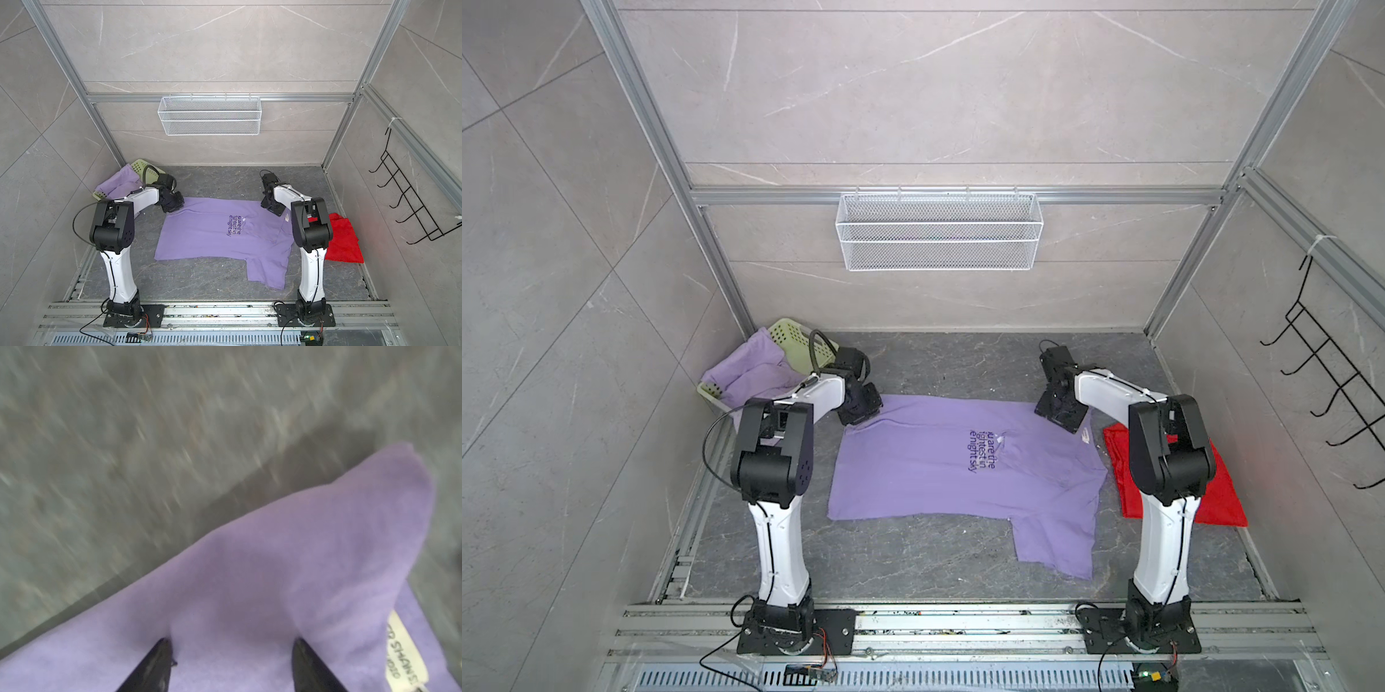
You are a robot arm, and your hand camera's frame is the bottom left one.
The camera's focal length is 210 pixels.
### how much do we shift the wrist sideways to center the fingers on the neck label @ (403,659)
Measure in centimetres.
Around 7.9 centimetres right.

